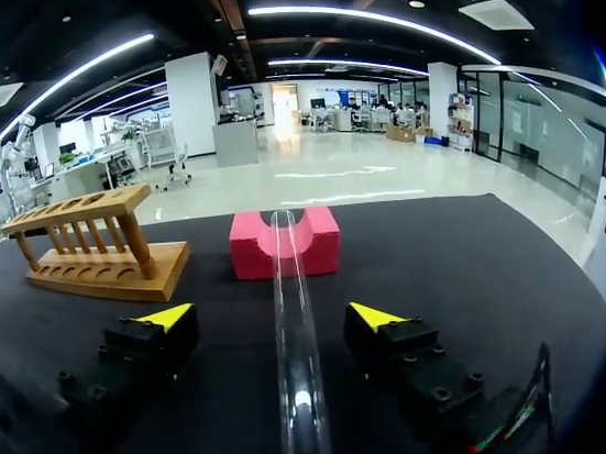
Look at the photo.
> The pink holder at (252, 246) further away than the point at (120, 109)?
Nope
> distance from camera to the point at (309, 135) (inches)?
207.5 in.
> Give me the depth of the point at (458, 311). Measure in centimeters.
Estimated at 13.4 cm.
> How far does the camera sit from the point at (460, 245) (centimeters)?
It's roughly 20.5 cm from the lens.
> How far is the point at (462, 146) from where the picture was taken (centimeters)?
It's 445.5 cm away.
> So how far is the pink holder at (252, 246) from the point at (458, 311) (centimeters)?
Approximately 15.9 cm.
